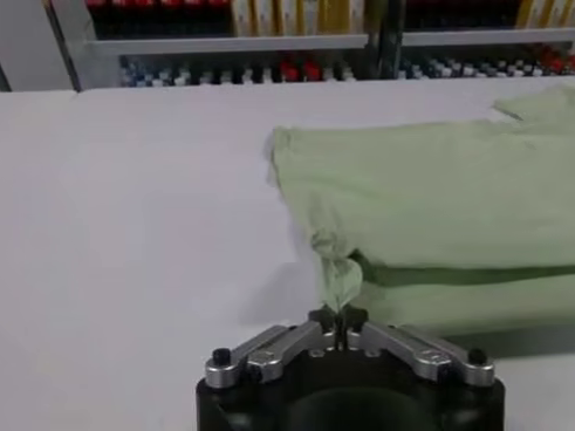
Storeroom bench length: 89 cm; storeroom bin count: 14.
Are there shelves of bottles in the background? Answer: Yes, behind the table.
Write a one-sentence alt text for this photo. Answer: A black and silver gripper holds the edge of a pale green cloth garment on a white table, with shelves of bottles behind.
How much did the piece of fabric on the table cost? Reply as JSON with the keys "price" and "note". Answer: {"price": null, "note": "The photo doesn't show what it cost."}
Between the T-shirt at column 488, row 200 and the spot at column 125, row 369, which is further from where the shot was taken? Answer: The T-shirt at column 488, row 200
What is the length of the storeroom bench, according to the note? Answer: The storeroom bench is 89 cm long.
